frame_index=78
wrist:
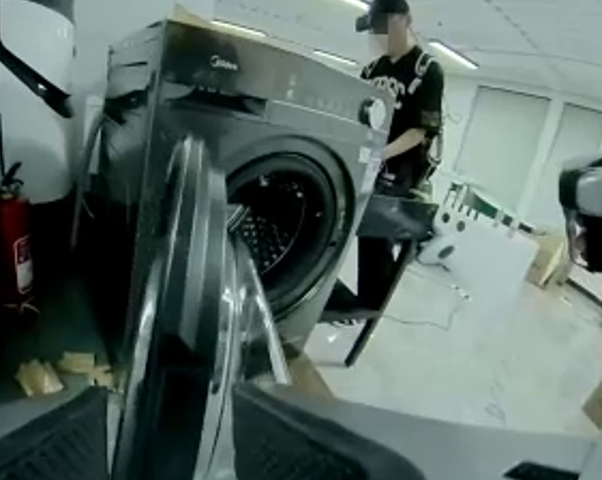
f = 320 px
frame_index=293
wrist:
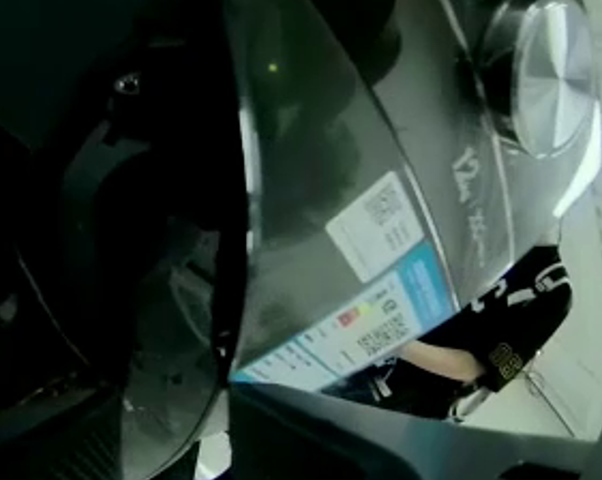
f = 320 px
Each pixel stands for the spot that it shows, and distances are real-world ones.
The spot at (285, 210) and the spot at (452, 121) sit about seven centimetres from each other.
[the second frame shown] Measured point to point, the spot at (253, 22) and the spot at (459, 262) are fourteen centimetres apart.
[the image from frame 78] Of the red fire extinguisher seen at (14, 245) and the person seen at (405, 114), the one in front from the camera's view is the red fire extinguisher.
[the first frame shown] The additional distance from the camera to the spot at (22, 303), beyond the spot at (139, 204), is twenty-one centimetres.
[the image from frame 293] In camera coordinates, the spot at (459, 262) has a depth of seventeen centimetres.
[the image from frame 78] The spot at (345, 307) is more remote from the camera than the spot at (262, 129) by eighty-four centimetres.
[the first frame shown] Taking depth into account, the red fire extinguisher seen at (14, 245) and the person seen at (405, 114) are one hundred fifty-nine centimetres apart.
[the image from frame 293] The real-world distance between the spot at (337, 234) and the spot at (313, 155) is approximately three centimetres.
